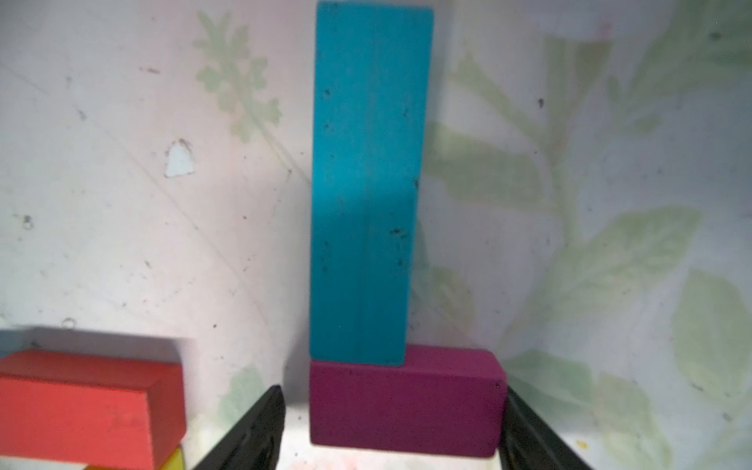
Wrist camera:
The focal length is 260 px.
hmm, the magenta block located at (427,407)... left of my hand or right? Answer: right
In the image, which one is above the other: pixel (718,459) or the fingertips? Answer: the fingertips
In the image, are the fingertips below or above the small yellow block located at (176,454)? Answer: above
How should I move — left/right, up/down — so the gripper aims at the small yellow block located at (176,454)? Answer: left: 3.0 inches; down: 1.0 inches
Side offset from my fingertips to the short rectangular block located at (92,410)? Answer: left: 3.6 inches
